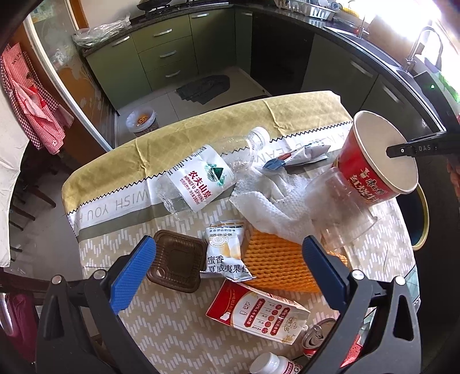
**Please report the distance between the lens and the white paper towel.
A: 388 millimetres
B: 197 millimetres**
B

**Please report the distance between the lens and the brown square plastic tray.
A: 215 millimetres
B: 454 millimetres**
A

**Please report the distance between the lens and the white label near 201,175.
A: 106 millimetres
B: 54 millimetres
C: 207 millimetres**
C

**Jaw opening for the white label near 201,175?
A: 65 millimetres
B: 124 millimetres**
A

